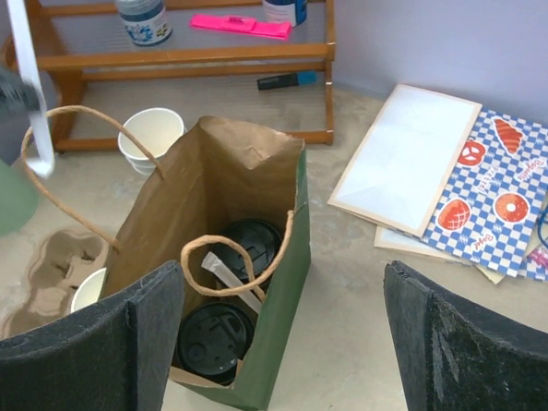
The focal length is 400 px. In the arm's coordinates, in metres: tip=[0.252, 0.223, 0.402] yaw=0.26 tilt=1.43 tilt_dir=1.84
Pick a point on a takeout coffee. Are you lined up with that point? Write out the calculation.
Takeout coffee: pixel (215, 337)
Where the gripper would land if lowered vertically: (312, 404)
Gap right in the picture ~ -0.095 m
Gap up in the picture ~ 0.050 m
Picture right, in the arm's axes = (cos(yaw), sin(yaw)) = (cos(0.26), sin(0.26)) = (0.966, 0.257)
Picture up, in the arm's axes = (-sin(yaw), cos(yaw)) = (-0.257, 0.966)
Move = gap right * picture right + gap up * picture up = -0.095 * (0.966, 0.257) + 0.050 * (-0.257, 0.966) = (-0.105, 0.024) m
New position = tip + move = (0.252, 0.223) + (-0.105, 0.024) = (0.147, 0.247) m
Length of the move = sqrt((-0.105)**2 + 0.024**2) = 0.108 m
Lined up (within 0.02 m)? 0.108 >= 0.02, so no
